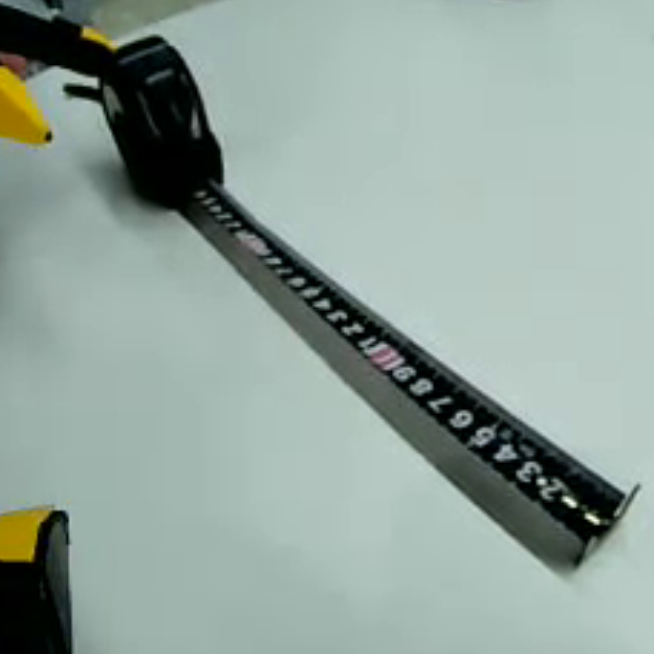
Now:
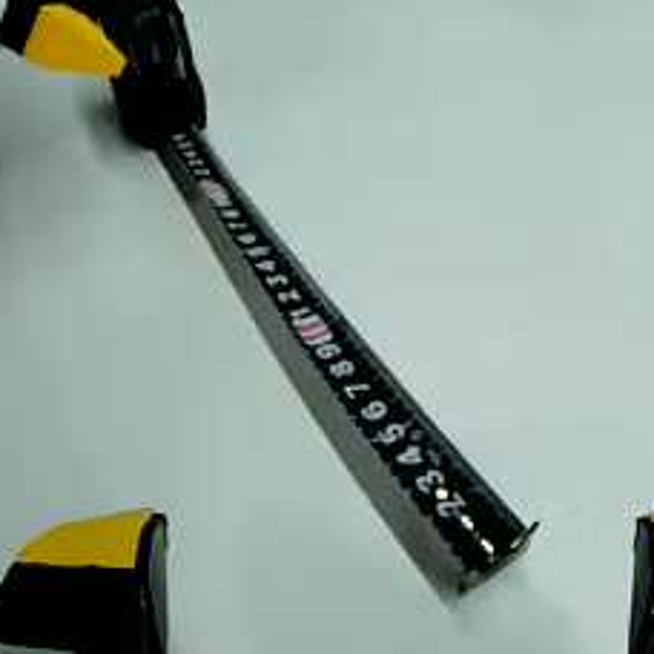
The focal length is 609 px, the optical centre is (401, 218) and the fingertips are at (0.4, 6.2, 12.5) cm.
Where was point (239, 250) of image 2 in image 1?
[292, 293]
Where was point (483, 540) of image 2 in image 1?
[588, 514]
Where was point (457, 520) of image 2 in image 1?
[560, 501]
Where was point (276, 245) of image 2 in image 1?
[328, 284]
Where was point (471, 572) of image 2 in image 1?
[588, 543]
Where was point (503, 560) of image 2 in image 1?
[608, 528]
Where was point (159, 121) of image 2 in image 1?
[178, 181]
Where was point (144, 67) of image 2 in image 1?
[164, 128]
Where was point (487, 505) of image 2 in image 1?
[585, 482]
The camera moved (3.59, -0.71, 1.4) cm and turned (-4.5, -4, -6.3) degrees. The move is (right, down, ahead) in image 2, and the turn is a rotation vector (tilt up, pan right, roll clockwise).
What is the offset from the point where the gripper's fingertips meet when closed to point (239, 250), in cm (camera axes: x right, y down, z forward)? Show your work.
Match in image 1: (292, 293)
Lens distortion: small
Corrected for the turn = (292, 293) rotated by (4.5, 4, 6.3) degrees = (331, 234)
Parallax in x = 331 - 239 = 92 px
Pixels from centre = 331 - 401 = -70 px
Depth = (focal length × move right - pixels from centre × move ahead) / parallax = (609 × 3.59 - (-70) × 1.4) / 92 = (2186.31 - (-98)) / 92 = 2284.31 / 92 = 24.8 cm
Right of the camera ≈ -6.8 cm
Down from the camera ≈ 1.4 cm
From the fingertips = (right, down, depth) - fingertips = (-6.8, 1.4, 24.8) - (0.4, 6.2, 12.5) = (-7.2, -4.8, 12.3) cm
Between the fingers? no
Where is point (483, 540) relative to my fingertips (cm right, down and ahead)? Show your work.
Match in image 1: (588, 514)
Lens distortion: too large to triangulate
Estimated depth ≈ 15.2 cm
Right of the camera ≈ 2.3 cm
Down from the camera ≈ 9.0 cm
From the fingertips = (right, down, depth) - fingertips = (2.3, 9.0, 15.2) - (0.4, 6.2, 12.5) = (1.9, 2.8, 2.7) cm
Between the fingers? no
